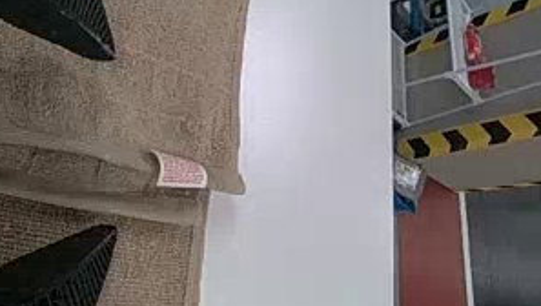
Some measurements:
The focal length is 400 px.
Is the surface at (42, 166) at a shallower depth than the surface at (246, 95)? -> Yes
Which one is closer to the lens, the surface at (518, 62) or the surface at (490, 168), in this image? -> The surface at (518, 62)
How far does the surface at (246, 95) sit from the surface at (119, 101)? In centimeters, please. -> About 10.0 cm
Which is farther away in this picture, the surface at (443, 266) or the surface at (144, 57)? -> The surface at (443, 266)
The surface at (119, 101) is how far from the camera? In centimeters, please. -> About 21.4 cm
